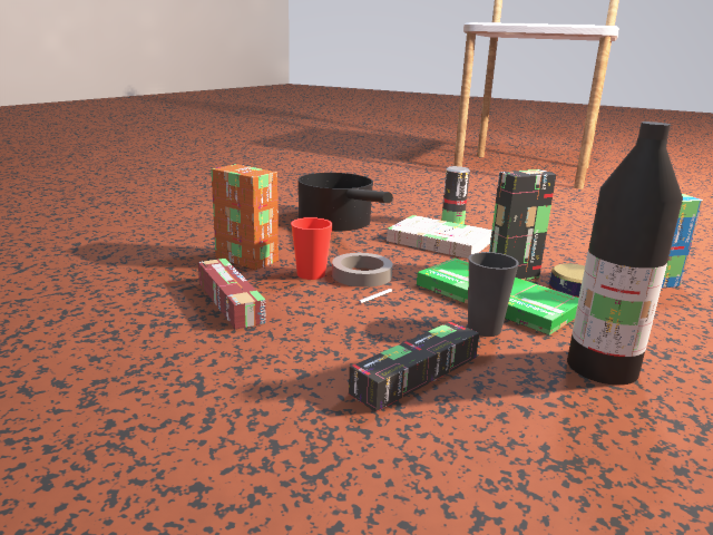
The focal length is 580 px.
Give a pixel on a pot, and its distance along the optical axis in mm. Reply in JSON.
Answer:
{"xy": [339, 200], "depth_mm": 1232}

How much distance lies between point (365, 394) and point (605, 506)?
0.848 ft

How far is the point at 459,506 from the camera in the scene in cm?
51.1

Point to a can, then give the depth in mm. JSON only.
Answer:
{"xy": [456, 194], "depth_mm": 1279}

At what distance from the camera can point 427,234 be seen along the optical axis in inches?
46.03

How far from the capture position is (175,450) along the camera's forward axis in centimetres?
56.6

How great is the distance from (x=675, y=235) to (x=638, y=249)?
40.7 cm

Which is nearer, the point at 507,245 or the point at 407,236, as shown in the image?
the point at 507,245

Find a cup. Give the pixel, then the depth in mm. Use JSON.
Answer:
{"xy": [489, 291], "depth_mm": 787}

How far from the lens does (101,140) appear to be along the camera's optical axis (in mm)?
2228

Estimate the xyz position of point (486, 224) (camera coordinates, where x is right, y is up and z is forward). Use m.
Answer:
(0.305, 0.101, 1.354)

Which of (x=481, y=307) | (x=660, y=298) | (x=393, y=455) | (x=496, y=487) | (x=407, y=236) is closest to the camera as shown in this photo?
(x=496, y=487)

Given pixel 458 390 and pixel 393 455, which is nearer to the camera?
pixel 393 455

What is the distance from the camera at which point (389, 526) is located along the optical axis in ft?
1.597

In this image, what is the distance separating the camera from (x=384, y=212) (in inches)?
55.90

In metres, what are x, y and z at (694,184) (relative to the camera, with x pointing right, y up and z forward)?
(1.111, 0.273, 1.891)

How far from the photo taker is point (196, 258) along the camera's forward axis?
1.070m

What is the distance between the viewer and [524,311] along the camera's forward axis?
2.792 feet

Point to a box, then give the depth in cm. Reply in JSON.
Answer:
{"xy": [523, 219], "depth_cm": 97.8}

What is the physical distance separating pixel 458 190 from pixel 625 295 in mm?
644

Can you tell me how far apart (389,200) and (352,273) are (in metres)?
0.196
